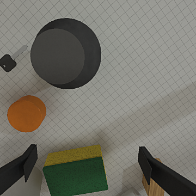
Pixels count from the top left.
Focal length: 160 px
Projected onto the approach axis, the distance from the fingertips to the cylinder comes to 0.084 m.
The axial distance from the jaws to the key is 0.109 m.
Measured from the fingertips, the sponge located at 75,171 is 0.113 m away.
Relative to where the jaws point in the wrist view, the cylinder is 0.005 m up.
